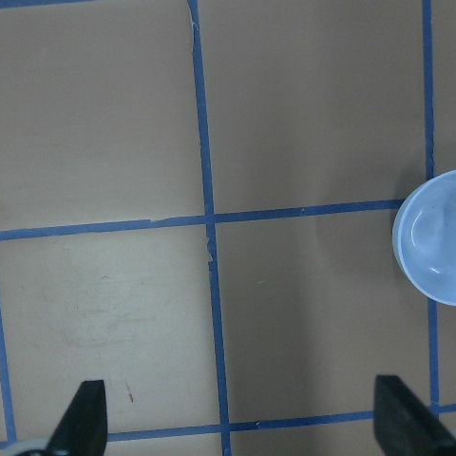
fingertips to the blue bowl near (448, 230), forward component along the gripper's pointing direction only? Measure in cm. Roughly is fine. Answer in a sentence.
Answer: Only counting the approach direction, the blue bowl near (448, 230) is forward of the fingertip plane by 33 cm.
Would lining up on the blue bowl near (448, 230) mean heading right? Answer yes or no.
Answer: Yes
